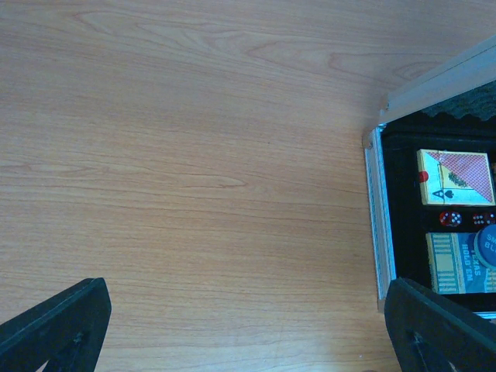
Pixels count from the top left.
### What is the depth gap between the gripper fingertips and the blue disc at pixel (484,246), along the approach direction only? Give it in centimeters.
20.1 cm from the fingertips.

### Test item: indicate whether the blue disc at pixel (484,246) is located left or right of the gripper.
Confirmed: right.

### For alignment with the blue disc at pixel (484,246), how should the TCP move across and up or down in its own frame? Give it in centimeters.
Shift 26.1 cm right and 12.5 cm down.

